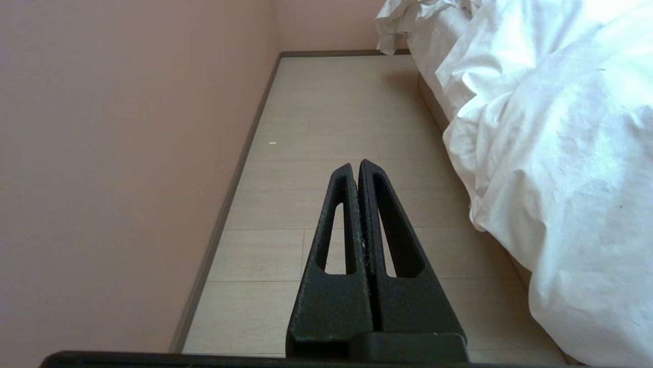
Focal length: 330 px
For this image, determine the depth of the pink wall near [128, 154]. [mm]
The depth is 566 mm.

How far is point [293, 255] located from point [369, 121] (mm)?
Just about 772 mm.

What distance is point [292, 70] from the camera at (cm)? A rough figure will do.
Around 190 cm.

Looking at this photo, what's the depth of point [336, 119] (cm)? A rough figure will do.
Around 151 cm.

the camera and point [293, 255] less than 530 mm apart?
no

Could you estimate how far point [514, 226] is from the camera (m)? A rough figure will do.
Approximately 0.50 m.

